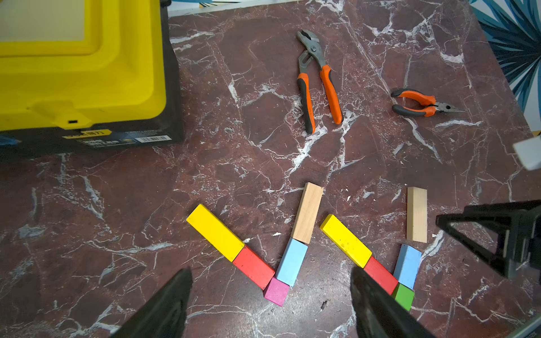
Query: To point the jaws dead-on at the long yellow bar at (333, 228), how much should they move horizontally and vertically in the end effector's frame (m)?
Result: 0.105 right, 0.136 down
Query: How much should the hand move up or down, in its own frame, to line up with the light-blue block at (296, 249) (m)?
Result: 0.153 down
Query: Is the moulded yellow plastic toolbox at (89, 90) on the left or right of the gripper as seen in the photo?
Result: left
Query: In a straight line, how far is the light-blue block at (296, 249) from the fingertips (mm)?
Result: 219
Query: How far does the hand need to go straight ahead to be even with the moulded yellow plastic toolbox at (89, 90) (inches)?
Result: 3.8
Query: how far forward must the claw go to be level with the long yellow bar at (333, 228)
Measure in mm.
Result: 176
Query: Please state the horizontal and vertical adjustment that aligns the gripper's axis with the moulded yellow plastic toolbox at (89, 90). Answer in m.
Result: 0.142 left, 0.072 up
